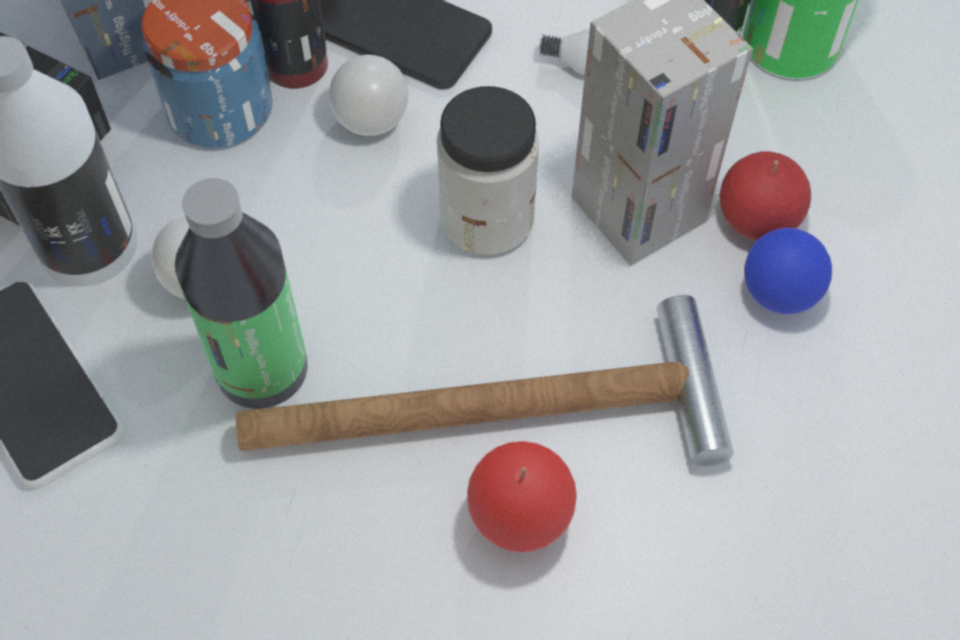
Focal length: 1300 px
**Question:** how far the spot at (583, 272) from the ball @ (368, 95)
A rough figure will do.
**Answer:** About 19 cm

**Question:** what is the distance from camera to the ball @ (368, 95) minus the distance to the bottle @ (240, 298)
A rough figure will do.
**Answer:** About 18 cm

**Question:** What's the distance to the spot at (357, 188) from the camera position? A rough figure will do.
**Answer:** About 92 cm

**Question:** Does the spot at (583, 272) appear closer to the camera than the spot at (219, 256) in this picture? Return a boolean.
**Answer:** False

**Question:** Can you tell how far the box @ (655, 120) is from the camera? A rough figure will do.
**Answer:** About 75 cm

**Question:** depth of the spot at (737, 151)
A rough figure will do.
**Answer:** About 94 cm

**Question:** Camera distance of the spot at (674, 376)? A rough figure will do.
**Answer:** About 82 cm

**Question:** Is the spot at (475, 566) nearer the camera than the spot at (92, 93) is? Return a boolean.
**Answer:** True

